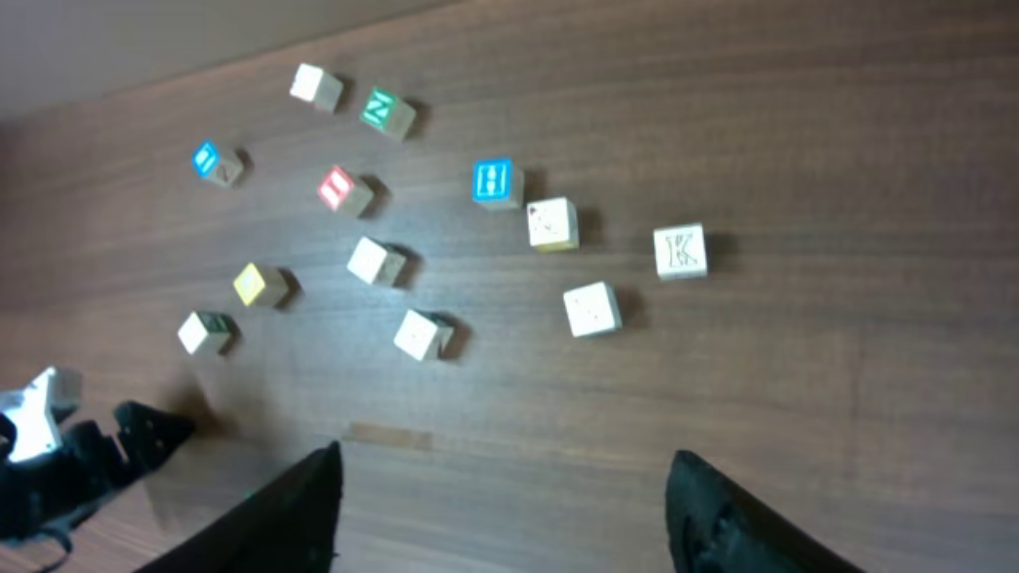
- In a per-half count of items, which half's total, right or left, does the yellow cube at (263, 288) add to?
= left
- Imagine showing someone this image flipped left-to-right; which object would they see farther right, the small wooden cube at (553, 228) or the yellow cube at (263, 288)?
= the yellow cube
